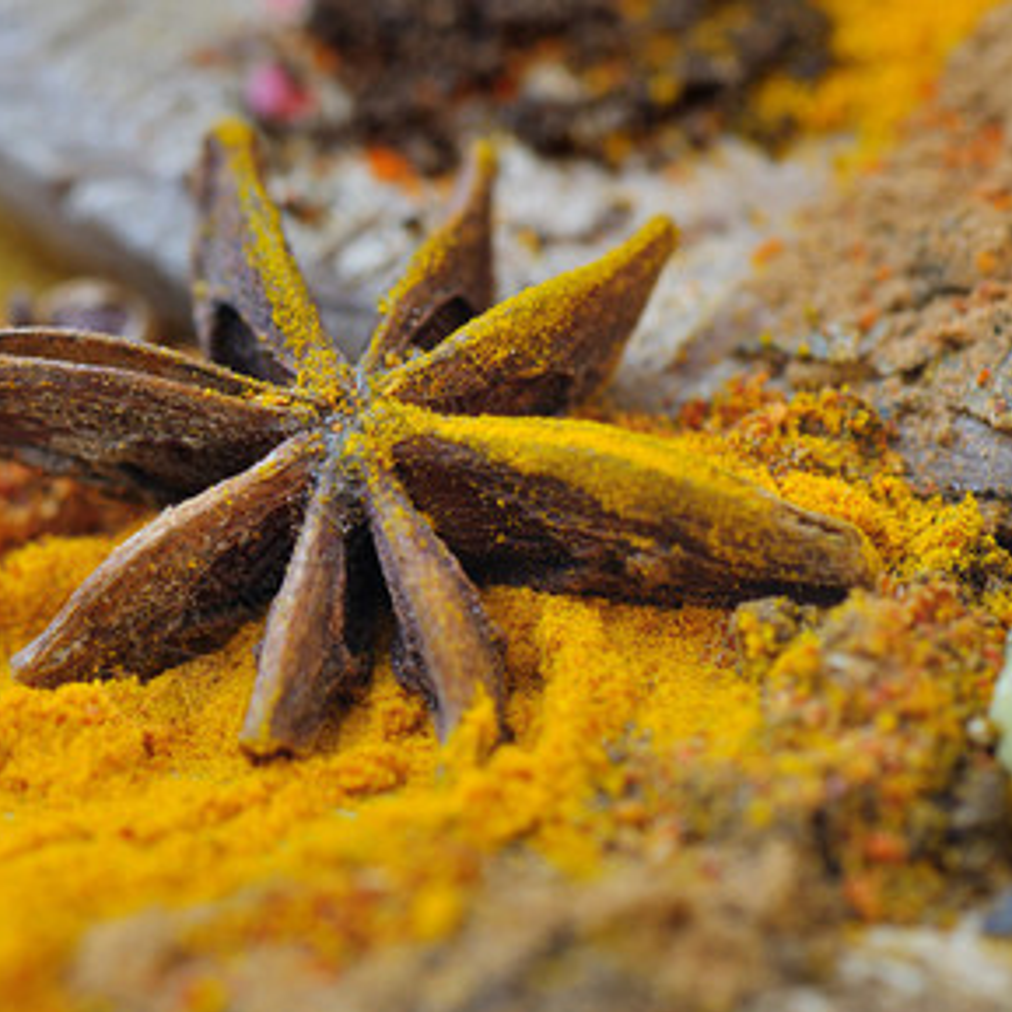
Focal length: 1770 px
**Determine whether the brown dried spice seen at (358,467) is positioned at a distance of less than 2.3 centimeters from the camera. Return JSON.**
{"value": false}

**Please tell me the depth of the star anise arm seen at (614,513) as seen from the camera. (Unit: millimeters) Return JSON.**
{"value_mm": 50}

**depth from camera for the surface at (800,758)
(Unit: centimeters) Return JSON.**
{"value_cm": 4.5}

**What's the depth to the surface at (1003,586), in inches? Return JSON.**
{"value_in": 2.0}

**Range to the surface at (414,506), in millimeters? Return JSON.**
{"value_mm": 53}

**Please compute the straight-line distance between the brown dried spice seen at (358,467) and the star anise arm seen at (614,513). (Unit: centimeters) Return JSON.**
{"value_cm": 0.8}

